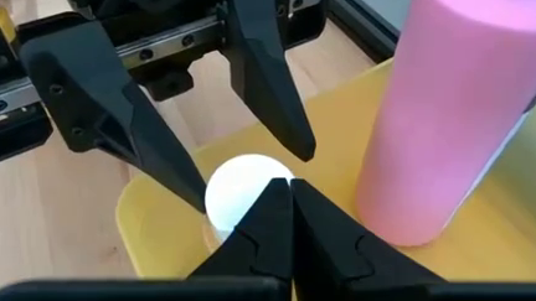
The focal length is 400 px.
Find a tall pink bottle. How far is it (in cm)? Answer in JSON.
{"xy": [508, 6], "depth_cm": 9.7}
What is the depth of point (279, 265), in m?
0.062
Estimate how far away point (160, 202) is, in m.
0.167
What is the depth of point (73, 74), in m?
0.127
